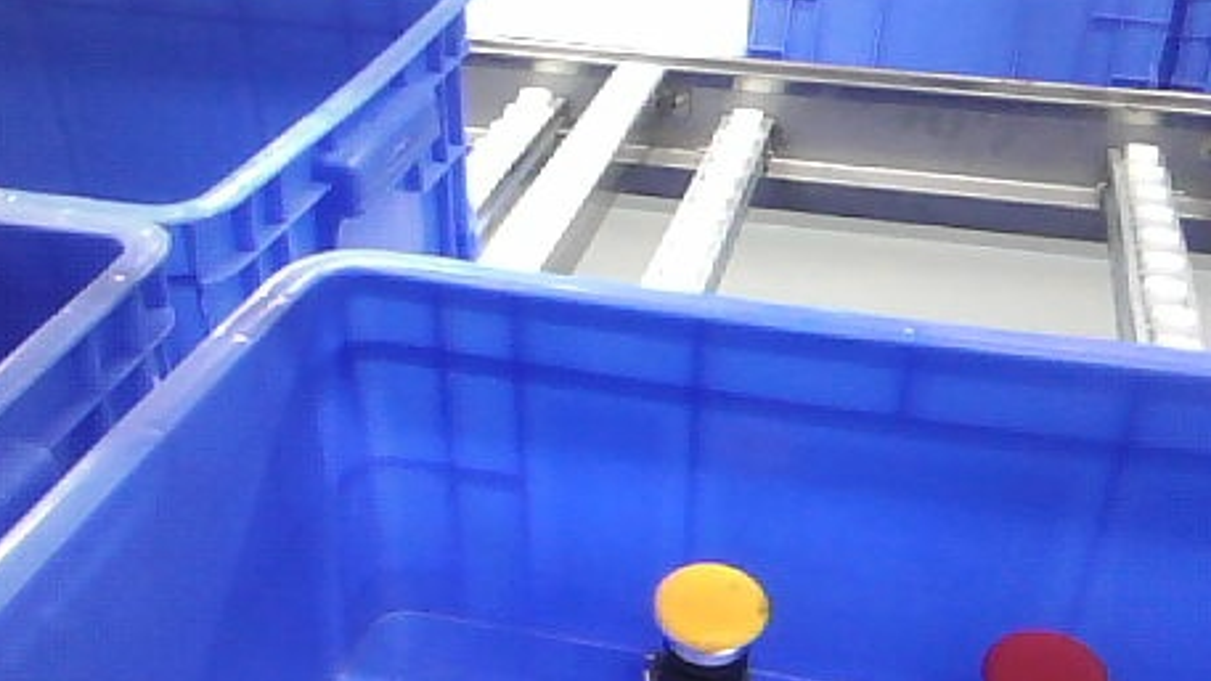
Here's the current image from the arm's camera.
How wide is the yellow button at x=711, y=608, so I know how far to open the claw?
Looks like 3.6 centimetres.

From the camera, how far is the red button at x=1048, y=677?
Close to 39.2 centimetres.

